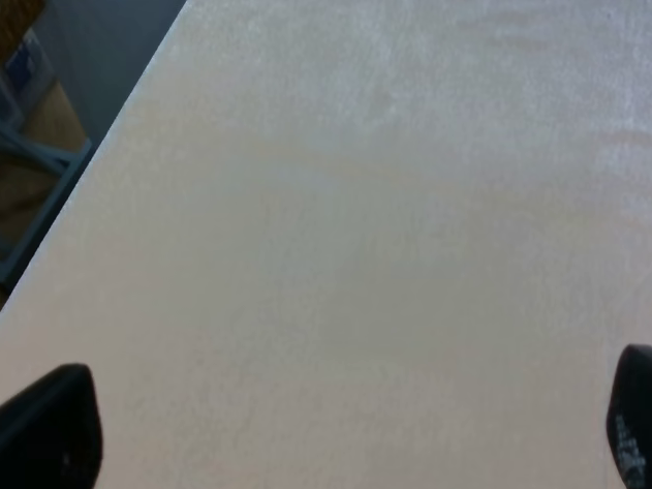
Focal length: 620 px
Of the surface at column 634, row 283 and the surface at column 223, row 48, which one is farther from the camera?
The surface at column 223, row 48 is deeper.

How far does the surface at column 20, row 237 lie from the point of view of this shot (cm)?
Roughly 133.3 cm.

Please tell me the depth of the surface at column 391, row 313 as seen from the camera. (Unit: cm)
It's roughly 36.4 cm from the lens.

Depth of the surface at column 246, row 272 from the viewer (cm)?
Its depth is about 38.1 cm.

